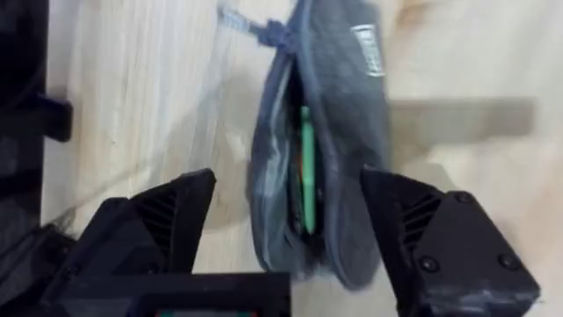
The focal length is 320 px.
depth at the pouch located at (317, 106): 19.5 cm
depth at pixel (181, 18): 30.8 cm
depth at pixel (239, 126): 31.3 cm
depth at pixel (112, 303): 9.5 cm
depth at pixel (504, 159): 25.4 cm
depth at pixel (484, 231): 12.1 cm
